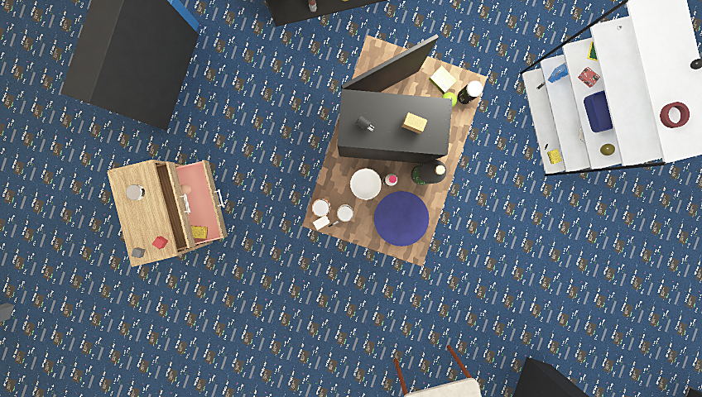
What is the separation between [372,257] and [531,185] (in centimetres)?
121.1

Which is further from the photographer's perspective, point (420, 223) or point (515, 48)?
point (515, 48)

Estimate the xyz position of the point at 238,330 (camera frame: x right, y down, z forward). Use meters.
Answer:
(-0.772, 0.909, 2.373)

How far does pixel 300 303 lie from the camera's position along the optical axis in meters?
2.377

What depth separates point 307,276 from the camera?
7.795 ft

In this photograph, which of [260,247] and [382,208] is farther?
[260,247]

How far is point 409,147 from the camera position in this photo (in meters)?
1.176

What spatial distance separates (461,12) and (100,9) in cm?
211.6

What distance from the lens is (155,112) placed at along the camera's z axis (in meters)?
2.157

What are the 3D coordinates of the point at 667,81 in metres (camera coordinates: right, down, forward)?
(1.369, -0.507, 1.491)

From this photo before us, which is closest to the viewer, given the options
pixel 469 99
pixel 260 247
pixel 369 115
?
pixel 369 115

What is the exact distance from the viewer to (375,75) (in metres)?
1.220

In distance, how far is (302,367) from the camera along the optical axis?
2.383 meters

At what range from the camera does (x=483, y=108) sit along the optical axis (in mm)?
2382

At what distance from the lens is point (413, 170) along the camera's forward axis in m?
1.465

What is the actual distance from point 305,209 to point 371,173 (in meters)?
0.992

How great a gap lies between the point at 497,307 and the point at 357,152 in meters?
1.747

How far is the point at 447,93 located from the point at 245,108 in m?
1.454

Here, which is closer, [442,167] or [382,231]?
[442,167]

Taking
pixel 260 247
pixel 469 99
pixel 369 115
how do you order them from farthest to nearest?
pixel 260 247 > pixel 469 99 > pixel 369 115

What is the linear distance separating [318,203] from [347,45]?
4.748 feet

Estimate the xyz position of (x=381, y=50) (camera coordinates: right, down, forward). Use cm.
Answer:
(13.1, -64.6, 149.9)

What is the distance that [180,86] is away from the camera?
2335mm
